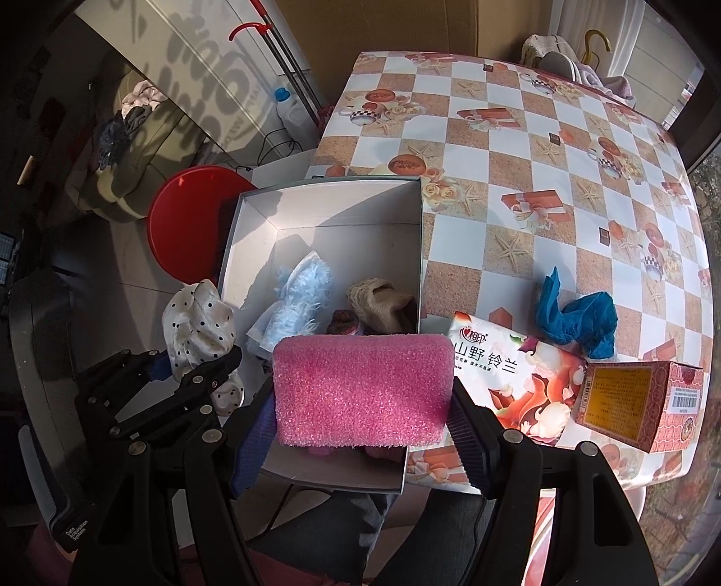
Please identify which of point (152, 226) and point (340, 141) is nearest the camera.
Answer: Point (340, 141).
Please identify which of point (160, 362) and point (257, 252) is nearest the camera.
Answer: Point (160, 362).
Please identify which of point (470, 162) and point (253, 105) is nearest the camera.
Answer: Point (470, 162).
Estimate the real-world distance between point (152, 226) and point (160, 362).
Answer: 21.9 in.
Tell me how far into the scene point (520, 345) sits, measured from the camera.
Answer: 8.9 in.
